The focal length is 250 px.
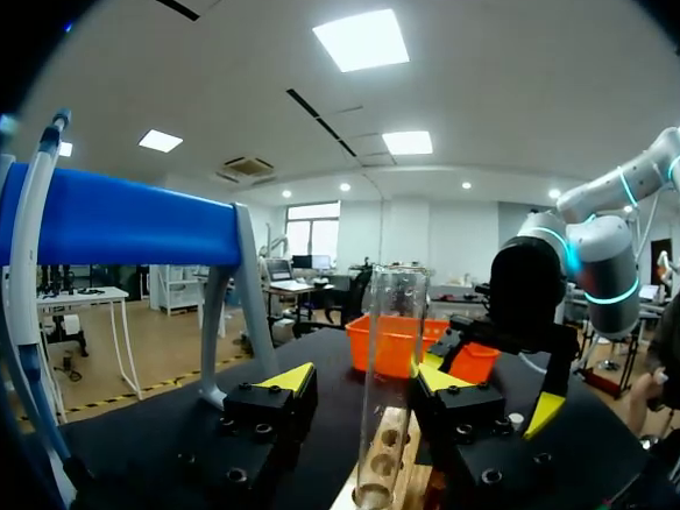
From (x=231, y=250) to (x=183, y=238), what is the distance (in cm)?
6.0

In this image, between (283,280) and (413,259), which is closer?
(283,280)

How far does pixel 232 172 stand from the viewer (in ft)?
13.723

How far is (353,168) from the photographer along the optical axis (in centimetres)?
404.7

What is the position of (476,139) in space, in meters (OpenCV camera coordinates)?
(1.687, -1.524, 2.555)

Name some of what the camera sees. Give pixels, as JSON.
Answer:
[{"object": "clear test tube", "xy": [388, 368]}]

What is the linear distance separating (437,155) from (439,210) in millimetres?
1882

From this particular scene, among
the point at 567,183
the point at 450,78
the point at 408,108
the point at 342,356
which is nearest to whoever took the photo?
the point at 342,356

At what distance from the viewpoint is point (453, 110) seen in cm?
209.5

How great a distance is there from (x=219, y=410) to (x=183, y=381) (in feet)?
5.985

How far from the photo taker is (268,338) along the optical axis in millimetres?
249

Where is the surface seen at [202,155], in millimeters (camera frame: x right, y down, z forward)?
(-2240, -1626, 3310)

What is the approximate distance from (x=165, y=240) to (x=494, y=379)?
54.8cm

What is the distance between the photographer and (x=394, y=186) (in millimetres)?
4620

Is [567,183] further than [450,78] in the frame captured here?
Yes

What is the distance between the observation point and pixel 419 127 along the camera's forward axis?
2580 millimetres

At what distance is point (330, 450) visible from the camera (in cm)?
21.4

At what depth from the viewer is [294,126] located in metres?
2.754
